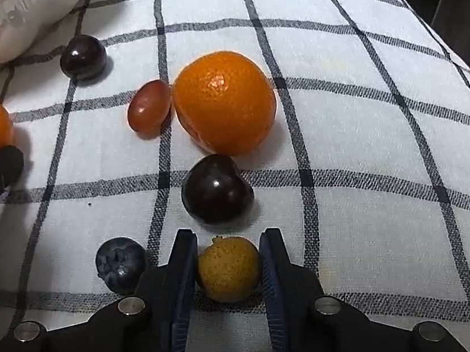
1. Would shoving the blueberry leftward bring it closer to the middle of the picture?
no
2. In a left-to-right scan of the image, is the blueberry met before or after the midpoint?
before
